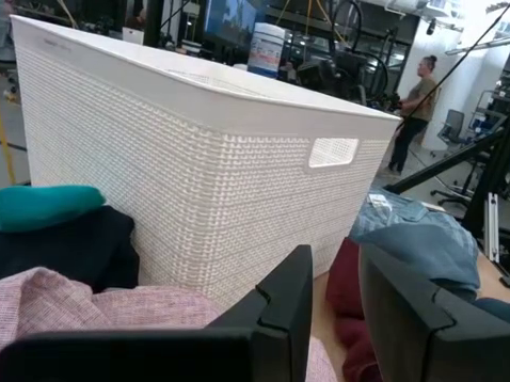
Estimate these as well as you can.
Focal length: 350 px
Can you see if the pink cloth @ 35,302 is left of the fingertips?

Yes.

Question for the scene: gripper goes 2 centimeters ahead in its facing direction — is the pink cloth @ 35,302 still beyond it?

Yes.

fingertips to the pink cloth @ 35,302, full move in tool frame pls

14.2 centimeters left, 5.3 centimeters down, 4.5 centimeters forward.

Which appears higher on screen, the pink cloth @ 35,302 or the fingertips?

The fingertips.

